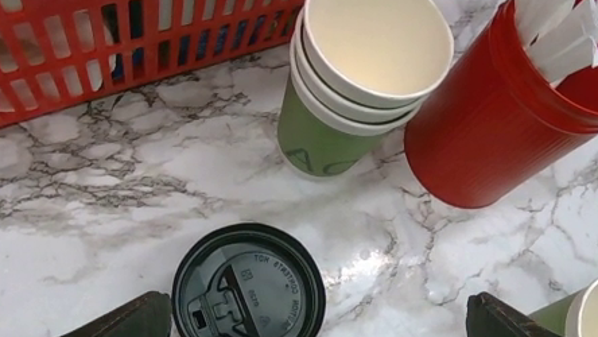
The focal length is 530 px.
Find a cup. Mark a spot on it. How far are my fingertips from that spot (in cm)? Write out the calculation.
Where the fingertips would meet: pixel (316, 303), depth ≈ 14.9 cm
Cup: pixel (379, 42), depth ≈ 30.5 cm
Forward = object depth - fingertip depth = 30.5 - 14.9 = 15.6 cm
Right of the fingertips ≈ 3.0 cm
Down from the fingertips ≈ -13.1 cm
Straight-line distance = √(forward² + right² + down²) = √(15.6² + 3.0² + (-13.1)²) = 20.6 cm
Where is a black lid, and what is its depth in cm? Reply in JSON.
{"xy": [247, 298], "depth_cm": 32.6}
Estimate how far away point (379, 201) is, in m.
0.423
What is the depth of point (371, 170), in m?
0.430
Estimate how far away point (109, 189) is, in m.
0.360
